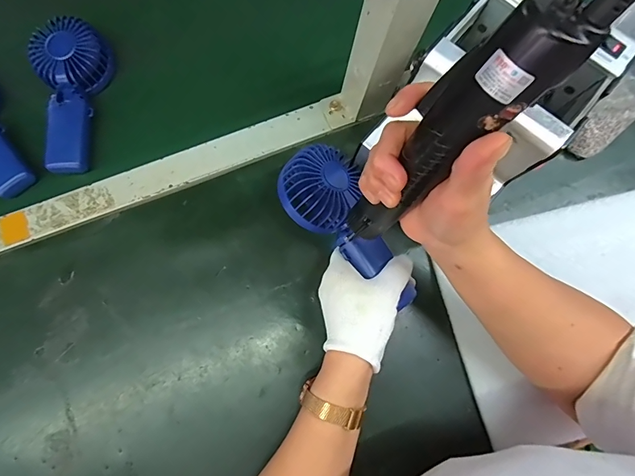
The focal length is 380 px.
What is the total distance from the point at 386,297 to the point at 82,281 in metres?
0.316

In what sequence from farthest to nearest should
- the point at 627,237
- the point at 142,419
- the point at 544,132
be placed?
the point at 627,237
the point at 142,419
the point at 544,132

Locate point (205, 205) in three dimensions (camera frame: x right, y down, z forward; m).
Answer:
(-0.127, -0.037, 0.414)

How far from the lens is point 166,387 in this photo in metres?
0.373

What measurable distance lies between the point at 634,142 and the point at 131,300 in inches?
23.20

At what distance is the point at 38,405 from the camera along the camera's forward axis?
13.86 inches

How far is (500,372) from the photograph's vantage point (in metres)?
0.399

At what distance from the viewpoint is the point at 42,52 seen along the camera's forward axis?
1.300 feet

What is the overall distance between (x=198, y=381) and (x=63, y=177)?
0.908ft

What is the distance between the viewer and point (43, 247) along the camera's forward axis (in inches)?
15.04

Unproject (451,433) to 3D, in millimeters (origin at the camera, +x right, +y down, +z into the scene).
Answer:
(131, 195, 395)

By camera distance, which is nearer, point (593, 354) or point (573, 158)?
point (593, 354)

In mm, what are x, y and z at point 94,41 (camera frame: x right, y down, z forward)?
(-258, -227, 409)

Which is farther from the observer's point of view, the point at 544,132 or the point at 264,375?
the point at 264,375

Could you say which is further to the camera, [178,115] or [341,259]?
[178,115]

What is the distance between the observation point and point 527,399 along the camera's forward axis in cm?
40.6

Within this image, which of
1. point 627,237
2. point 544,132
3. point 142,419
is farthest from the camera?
point 627,237

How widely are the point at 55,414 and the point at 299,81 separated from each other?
0.474m

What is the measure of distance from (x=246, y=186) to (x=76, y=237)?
196 mm

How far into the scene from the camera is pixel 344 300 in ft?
1.124

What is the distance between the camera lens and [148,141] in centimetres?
46.3

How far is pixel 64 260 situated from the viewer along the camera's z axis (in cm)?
38.3

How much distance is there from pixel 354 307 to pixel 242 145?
0.227 metres
